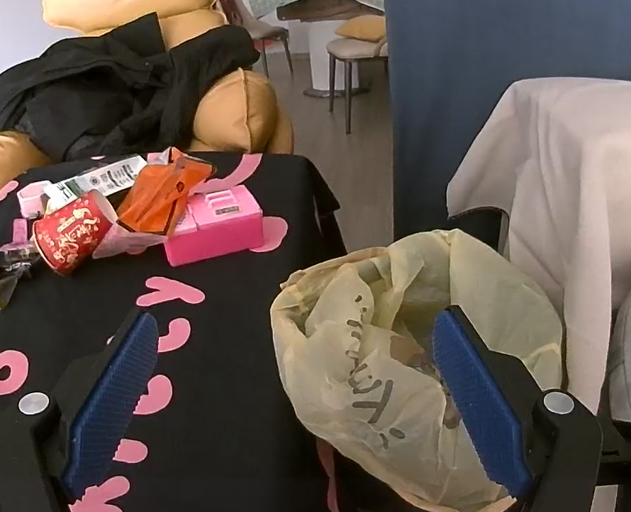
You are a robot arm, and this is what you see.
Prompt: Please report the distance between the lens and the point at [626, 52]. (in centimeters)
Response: 44.4

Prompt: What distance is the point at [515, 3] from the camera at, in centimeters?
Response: 44.7

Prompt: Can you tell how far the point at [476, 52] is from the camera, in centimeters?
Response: 49.5

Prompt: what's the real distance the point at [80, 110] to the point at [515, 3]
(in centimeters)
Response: 79.3

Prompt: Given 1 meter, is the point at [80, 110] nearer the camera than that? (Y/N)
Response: Y

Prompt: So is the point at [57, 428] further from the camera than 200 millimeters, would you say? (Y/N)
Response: N

